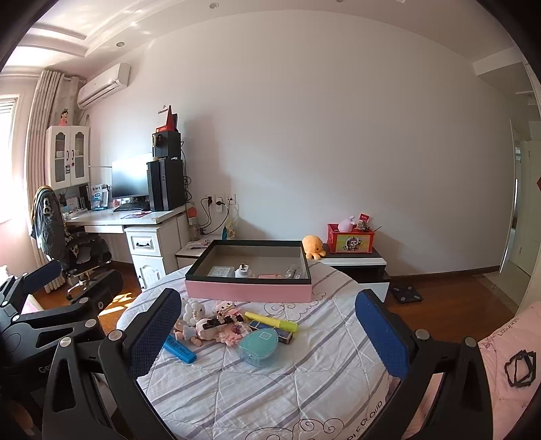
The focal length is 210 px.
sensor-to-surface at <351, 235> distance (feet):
4.6
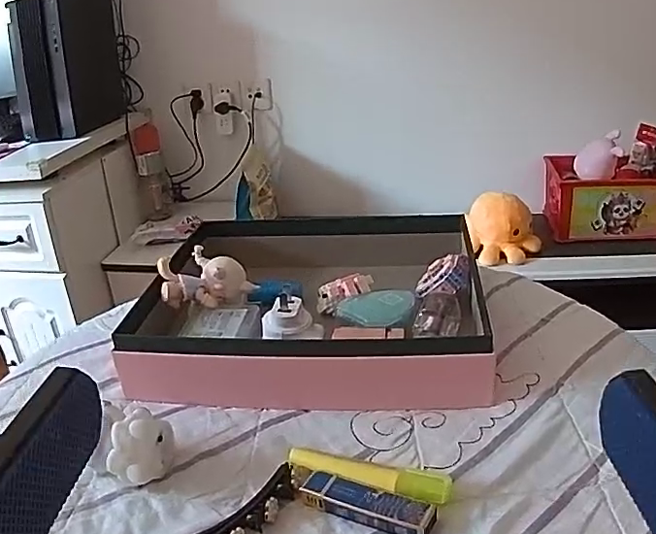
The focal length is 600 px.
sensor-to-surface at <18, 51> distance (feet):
4.1
